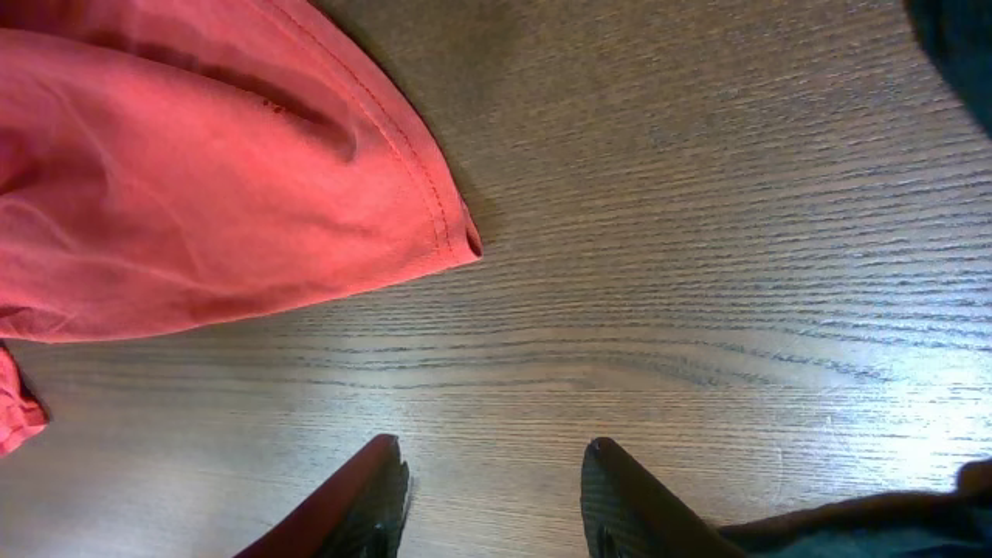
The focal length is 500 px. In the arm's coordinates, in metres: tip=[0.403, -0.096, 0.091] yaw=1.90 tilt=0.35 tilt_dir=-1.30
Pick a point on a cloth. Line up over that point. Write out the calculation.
Cloth: at (228, 191)
Spot straight below the gripper: (588, 270)
Error right in the picture ~ -0.163 m
Error up in the picture ~ 0.015 m
Picture right, in the arm's axes = (cos(yaw), sin(yaw)) = (cos(1.90), sin(1.90)) = (-0.323, 0.946)
Picture up, in the arm's axes = (-sin(yaw), cos(yaw)) = (-0.946, -0.323)
Move = error right * picture right + error up * picture up = -0.163 * (-0.323, 0.946) + 0.015 * (-0.946, -0.323) = (0.038, -0.159) m
New position = tip + move = (0.403, -0.096) + (0.038, -0.159) = (0.441, -0.255) m
Length of the move = sqrt(0.038**2 + (-0.159)**2) = 0.163 m
Already lined up (within 0.02 m)? 0.163 >= 0.02, so no
